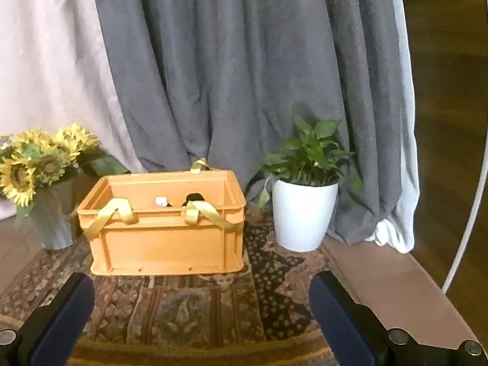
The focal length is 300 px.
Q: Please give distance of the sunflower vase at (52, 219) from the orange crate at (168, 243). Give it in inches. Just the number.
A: 11.0
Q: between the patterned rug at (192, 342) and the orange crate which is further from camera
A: orange crate
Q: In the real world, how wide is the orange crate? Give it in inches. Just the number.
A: 11.1
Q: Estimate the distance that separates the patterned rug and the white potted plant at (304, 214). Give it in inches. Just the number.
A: 12.7
